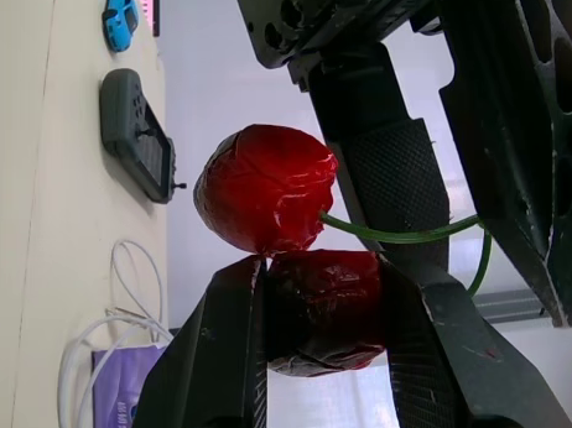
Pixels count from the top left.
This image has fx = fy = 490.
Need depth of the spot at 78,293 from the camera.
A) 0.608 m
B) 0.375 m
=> B)
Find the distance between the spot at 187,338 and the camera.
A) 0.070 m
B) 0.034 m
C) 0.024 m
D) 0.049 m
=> A)
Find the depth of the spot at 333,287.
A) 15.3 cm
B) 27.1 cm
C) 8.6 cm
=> C)
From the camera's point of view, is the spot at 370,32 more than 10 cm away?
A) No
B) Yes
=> B)
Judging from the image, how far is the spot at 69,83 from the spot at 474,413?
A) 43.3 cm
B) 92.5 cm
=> A)
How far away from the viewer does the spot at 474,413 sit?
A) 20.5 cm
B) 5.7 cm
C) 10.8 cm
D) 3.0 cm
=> B)
